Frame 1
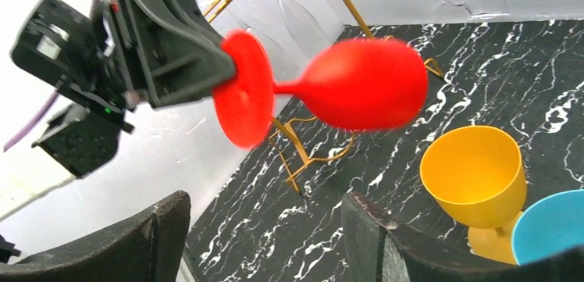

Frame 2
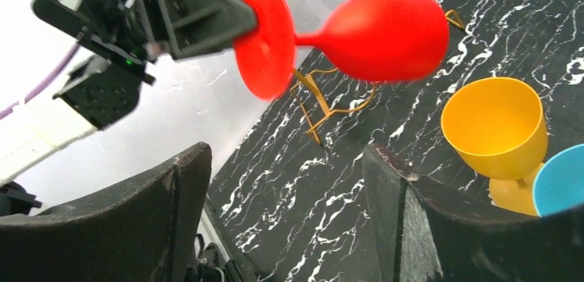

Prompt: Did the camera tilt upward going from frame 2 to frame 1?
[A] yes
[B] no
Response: A

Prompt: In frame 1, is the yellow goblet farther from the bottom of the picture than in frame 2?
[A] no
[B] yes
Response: A

